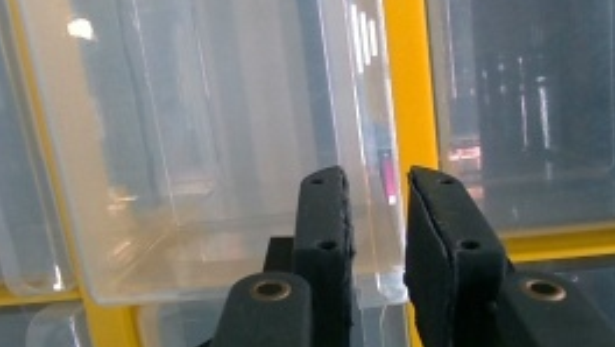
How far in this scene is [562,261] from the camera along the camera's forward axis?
0.125 metres

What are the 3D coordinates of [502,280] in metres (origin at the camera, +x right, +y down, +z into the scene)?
(0.028, 0.016, 0.072)

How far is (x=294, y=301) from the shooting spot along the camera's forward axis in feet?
0.219

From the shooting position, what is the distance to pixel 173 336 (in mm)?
157

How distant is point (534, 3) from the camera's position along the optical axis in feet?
0.448

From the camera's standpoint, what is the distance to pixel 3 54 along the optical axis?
0.386 feet

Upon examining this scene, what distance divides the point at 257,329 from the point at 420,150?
0.219 feet

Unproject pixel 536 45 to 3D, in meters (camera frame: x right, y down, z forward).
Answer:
(0.064, -0.036, 0.139)

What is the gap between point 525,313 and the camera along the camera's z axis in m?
0.063

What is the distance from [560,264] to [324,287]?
3.02 inches

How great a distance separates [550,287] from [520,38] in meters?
0.092

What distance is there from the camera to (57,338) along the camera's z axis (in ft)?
0.451

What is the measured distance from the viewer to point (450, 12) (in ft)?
0.451

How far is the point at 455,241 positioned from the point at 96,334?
107 millimetres

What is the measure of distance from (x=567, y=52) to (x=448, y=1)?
0.037 m

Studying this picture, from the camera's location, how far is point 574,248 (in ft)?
0.405

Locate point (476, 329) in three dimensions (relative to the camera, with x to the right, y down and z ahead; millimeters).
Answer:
(26, 24, 76)
